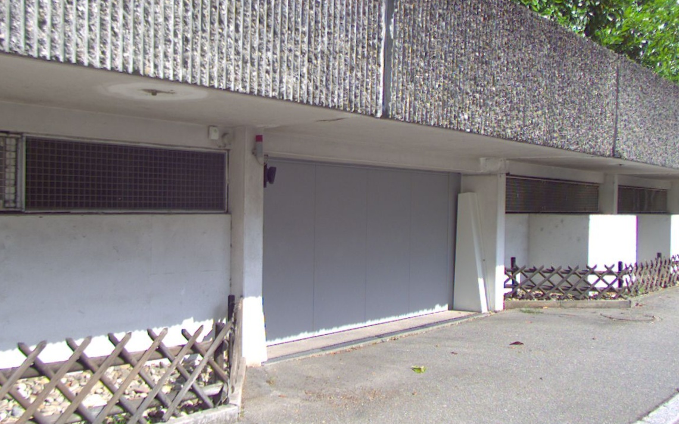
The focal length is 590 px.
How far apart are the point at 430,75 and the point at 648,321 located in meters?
5.22

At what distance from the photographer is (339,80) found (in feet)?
13.8

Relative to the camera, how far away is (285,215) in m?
6.78

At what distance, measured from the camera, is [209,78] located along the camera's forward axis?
3.35m

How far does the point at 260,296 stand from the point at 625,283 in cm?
692

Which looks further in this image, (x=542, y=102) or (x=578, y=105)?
(x=578, y=105)

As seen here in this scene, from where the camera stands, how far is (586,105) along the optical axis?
24.5ft

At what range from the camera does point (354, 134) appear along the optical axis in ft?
21.3

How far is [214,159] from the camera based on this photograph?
5.74 meters

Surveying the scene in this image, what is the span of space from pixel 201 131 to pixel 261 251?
1254 millimetres

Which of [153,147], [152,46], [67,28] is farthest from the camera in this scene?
[153,147]

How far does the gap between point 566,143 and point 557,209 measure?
15.4ft

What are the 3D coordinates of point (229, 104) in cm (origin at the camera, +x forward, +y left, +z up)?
(432, 83, 77)

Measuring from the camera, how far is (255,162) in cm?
569

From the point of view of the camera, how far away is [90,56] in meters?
2.81

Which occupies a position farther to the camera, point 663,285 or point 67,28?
point 663,285

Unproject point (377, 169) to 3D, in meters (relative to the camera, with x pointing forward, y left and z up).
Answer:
(8.07, -0.48, 0.55)

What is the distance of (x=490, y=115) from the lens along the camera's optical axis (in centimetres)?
587

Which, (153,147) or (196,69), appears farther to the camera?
(153,147)

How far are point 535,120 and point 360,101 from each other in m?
2.87

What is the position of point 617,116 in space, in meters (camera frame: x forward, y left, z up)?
(8.27, -3.55, 1.20)

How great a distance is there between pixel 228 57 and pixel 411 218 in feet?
18.2

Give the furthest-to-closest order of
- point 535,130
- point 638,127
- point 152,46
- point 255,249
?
point 638,127, point 535,130, point 255,249, point 152,46
